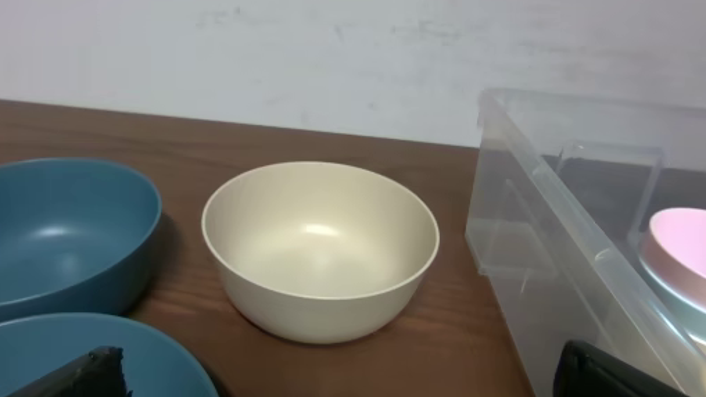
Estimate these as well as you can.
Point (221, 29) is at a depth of 56 centimetres.
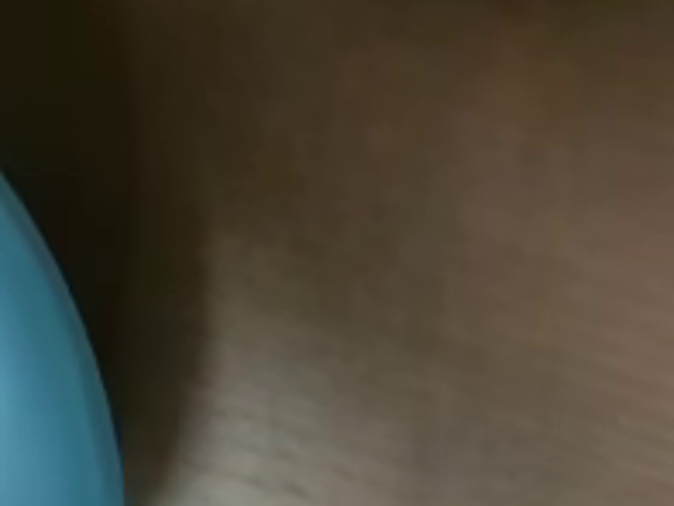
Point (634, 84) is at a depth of 21 centimetres.
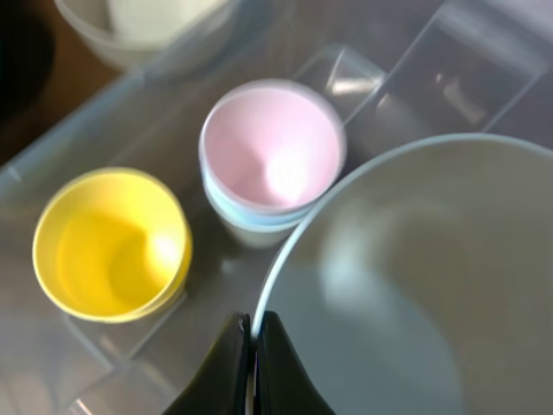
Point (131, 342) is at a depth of 27 centimetres.
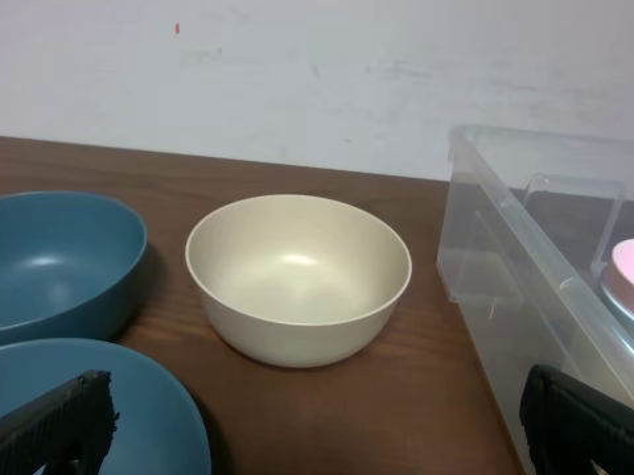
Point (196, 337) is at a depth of 32 centimetres.
